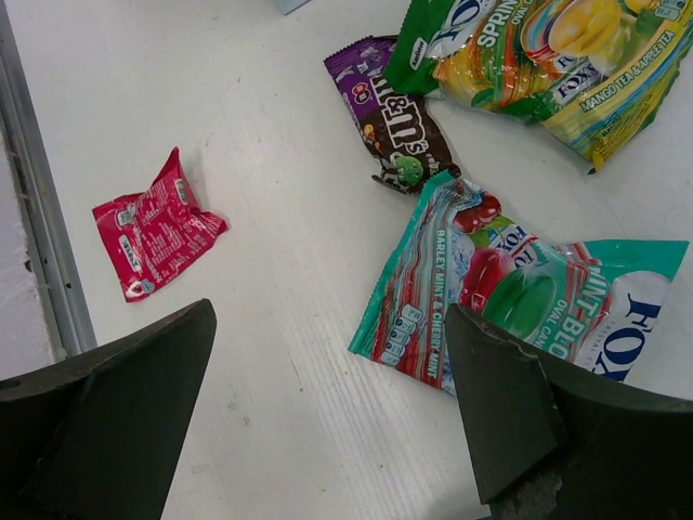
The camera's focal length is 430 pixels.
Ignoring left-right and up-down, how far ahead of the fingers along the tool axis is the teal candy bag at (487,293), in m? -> 0.061 meters
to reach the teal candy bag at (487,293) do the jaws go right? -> yes
